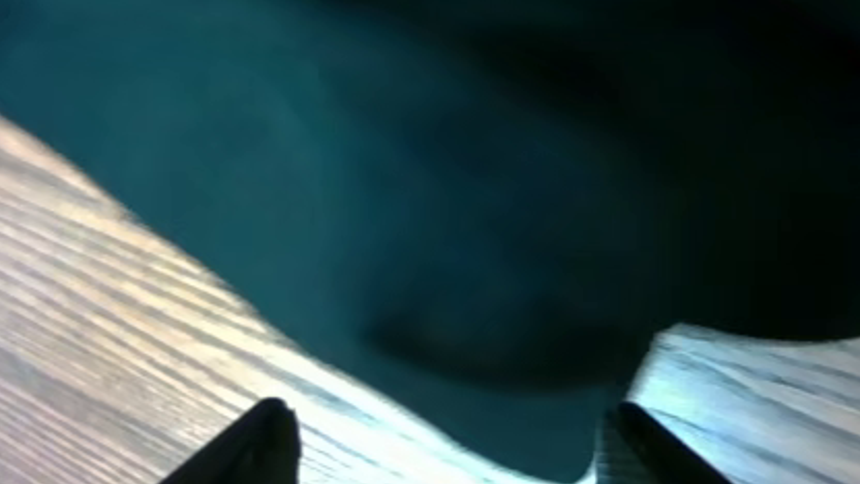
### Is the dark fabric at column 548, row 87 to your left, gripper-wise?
no

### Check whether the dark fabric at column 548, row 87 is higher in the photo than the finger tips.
yes

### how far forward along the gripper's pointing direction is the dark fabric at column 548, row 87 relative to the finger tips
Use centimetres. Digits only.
4.8

